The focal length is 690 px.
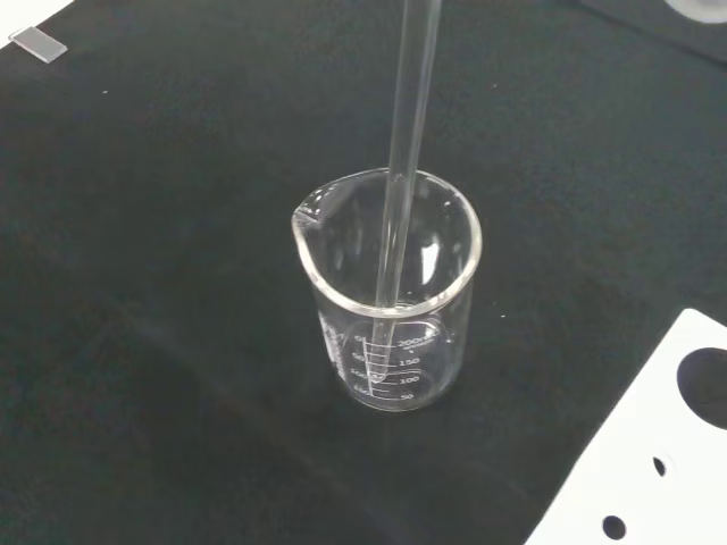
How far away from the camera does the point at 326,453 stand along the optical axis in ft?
1.022

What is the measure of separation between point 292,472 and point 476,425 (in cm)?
8.5

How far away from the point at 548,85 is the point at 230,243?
0.222 metres

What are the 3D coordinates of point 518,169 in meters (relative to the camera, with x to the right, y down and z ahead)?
(0.087, -0.060, 0.400)

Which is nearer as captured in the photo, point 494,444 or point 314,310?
point 494,444

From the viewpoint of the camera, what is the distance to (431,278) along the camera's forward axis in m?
0.309

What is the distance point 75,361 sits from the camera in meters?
0.345

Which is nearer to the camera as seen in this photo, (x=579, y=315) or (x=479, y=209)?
(x=579, y=315)

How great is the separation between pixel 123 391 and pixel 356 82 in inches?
9.46

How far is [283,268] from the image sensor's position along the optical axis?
370 millimetres

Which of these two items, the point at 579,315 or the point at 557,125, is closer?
the point at 579,315

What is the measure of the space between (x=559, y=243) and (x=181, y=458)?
0.713ft

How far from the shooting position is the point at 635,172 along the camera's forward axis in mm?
394

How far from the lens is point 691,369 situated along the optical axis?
234mm

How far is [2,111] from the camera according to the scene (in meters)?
0.451

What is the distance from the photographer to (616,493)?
0.236 m

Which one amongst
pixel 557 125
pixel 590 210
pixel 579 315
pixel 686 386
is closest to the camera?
pixel 686 386

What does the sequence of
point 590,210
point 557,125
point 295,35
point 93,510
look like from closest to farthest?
point 93,510 → point 590,210 → point 557,125 → point 295,35

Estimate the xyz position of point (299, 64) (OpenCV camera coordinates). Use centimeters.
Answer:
(-4.5, -13.9, 46.2)

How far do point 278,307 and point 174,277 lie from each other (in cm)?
6.1

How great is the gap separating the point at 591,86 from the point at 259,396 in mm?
279

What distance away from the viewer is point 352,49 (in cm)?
46.8

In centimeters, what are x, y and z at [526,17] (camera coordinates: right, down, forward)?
(10.9, -17.5, 47.6)
